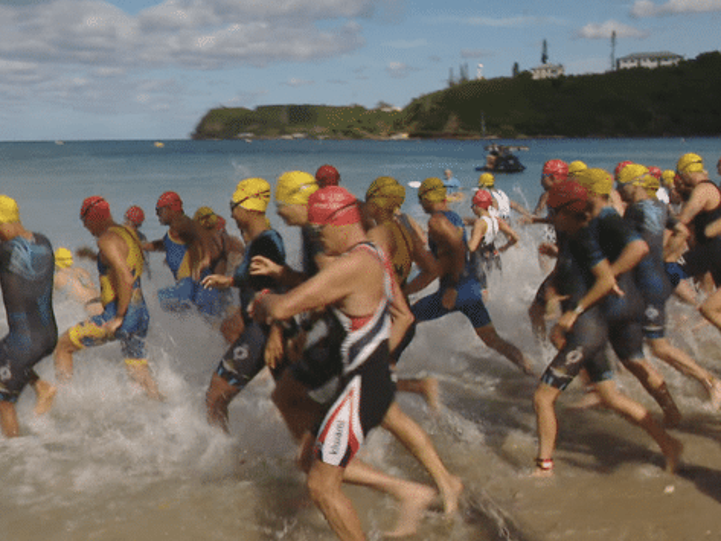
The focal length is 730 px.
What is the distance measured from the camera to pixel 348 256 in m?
2.90

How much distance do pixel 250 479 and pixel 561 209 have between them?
2.56m

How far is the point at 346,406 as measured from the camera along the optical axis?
3.01m

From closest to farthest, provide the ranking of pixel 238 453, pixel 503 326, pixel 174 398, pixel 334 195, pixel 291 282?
pixel 334 195 < pixel 291 282 < pixel 238 453 < pixel 174 398 < pixel 503 326

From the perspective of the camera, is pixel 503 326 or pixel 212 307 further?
pixel 503 326

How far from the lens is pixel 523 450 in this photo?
16.0 ft

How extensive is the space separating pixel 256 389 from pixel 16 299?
82.8 inches

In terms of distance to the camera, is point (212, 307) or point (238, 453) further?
point (212, 307)

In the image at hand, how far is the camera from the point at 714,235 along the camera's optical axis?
17.3 feet

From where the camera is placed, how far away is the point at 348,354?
2988 millimetres

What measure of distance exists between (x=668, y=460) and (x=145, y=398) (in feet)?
12.9

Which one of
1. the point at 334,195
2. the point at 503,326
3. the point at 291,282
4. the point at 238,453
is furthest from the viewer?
the point at 503,326

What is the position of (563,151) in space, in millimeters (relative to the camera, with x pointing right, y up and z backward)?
(22217, 13031, -78720)

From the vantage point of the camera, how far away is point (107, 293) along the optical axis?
17.9 feet

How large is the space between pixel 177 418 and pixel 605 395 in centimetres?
313

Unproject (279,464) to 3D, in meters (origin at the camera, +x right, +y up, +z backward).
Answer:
(-0.53, -1.29, -4.85)

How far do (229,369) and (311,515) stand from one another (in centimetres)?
101

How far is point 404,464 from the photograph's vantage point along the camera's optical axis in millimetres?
4709

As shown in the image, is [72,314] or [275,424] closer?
[275,424]

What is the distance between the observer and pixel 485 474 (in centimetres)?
452

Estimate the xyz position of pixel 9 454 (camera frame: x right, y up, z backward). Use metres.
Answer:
(-2.45, -1.29, -5.21)

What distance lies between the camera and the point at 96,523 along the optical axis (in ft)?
13.7

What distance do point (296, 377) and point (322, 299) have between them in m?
0.63
